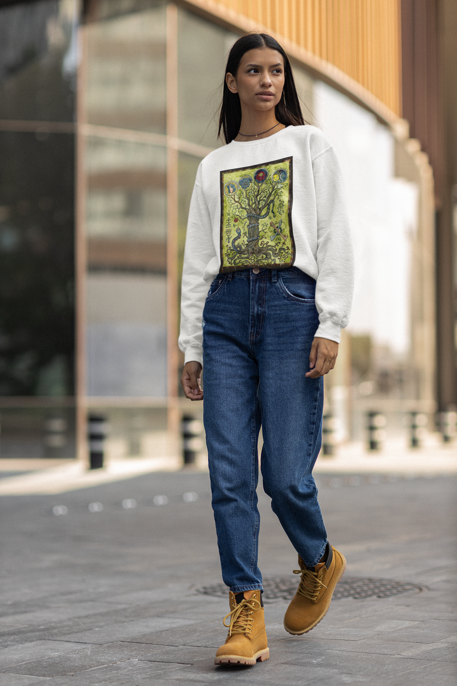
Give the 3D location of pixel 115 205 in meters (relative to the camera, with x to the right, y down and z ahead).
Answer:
(-1.82, -2.20, 16.19)

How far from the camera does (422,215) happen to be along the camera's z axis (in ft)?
94.2

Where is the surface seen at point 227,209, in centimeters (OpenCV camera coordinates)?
(-1, -47, 356)

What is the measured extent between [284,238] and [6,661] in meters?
1.67

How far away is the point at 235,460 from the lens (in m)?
3.34

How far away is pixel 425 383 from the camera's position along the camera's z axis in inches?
1120

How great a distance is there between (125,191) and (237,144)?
509 inches

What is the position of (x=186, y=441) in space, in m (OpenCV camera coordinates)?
(-0.59, 1.40, 14.28)

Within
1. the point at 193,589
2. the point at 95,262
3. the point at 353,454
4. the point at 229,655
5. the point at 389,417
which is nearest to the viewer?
the point at 229,655

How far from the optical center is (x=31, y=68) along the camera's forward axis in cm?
1577

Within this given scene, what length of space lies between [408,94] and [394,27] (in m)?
2.03

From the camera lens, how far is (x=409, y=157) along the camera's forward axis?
26969 mm

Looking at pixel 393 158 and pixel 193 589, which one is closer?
pixel 193 589

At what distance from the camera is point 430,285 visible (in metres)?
29.9

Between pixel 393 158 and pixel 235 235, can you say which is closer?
pixel 235 235

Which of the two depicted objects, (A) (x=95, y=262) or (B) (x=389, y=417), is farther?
(B) (x=389, y=417)

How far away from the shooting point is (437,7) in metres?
30.1

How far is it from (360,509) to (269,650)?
558cm

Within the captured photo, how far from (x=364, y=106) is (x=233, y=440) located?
809 inches

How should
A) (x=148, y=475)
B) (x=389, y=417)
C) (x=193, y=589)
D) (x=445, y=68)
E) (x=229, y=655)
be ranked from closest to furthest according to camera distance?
(x=229, y=655), (x=193, y=589), (x=148, y=475), (x=389, y=417), (x=445, y=68)

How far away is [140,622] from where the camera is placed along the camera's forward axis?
3.96 meters

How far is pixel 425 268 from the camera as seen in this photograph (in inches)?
1152

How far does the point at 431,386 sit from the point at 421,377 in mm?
1644
